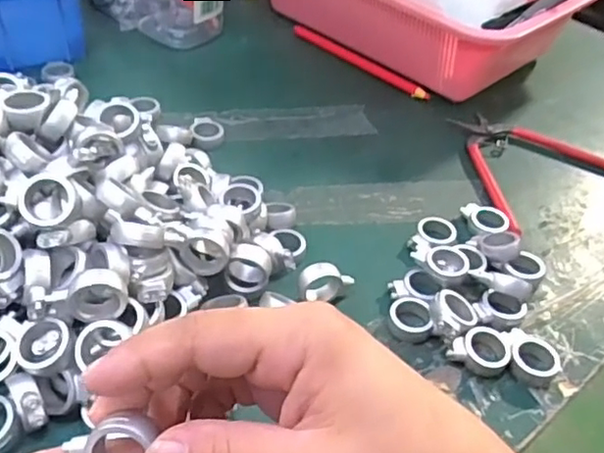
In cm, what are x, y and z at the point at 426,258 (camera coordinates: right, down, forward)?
(7.3, 1.9, 35.8)

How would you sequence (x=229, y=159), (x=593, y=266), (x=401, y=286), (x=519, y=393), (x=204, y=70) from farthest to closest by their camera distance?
(x=204, y=70)
(x=229, y=159)
(x=593, y=266)
(x=401, y=286)
(x=519, y=393)

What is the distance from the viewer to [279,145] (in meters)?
0.46

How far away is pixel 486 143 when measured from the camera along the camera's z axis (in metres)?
0.48

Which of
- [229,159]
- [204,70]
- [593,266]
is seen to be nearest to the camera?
[593,266]

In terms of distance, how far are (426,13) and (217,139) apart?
195 mm

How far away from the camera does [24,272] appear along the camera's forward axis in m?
0.28

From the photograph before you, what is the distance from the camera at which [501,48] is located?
48.3cm

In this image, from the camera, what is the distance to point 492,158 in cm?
47.3

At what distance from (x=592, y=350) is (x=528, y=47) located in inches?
12.21

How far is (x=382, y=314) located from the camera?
1.140ft

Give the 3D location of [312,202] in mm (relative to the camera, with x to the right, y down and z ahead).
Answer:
(7, -17, 417)

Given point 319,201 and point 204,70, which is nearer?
point 319,201

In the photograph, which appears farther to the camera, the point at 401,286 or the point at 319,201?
the point at 319,201

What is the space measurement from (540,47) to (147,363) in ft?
1.68

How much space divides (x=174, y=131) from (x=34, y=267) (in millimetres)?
182

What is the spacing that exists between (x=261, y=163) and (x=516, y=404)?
237 mm

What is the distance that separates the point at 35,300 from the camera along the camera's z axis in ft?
0.89

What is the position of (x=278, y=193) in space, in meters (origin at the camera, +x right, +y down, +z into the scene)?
(-0.016, -0.023, 0.422)

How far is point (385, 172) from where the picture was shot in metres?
0.45

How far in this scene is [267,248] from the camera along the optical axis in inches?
13.62

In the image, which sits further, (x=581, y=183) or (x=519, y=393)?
(x=581, y=183)

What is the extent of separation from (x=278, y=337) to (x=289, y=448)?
0.109 feet
